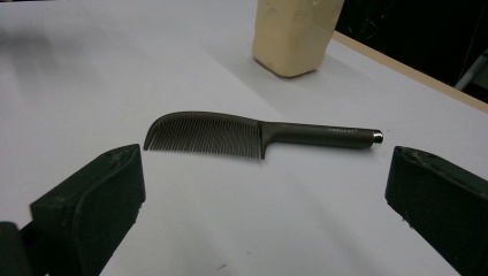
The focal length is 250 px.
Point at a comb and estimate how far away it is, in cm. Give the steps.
Location: (196, 131)
Opposite edges: (150, 128), (370, 146)
Apparent size = sqrt((370 - 150)^2 + (146 - 128)^2) = 221 px
Actual size: about 20.6 cm
Distance from the camera = focal length * actual size / apparent size = 250 * 20.6 / 221 = 23.3 cm
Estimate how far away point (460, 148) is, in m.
0.264
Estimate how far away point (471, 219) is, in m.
0.062
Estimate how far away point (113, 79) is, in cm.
28.7
